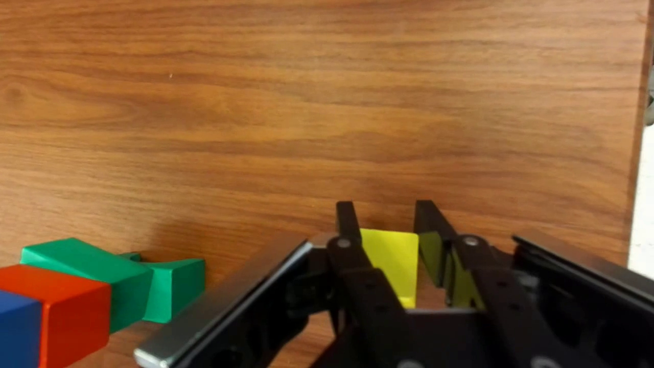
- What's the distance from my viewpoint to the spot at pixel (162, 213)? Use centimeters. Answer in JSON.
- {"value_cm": 24.5}
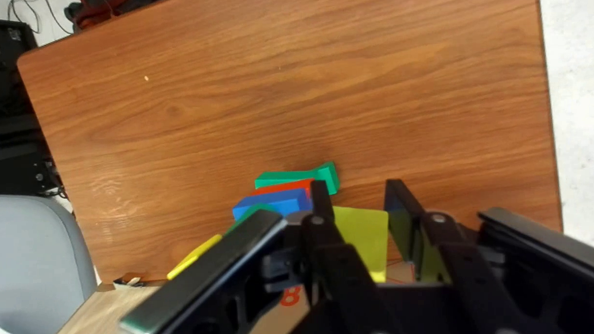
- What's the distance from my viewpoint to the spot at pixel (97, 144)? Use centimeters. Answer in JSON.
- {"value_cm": 47.4}
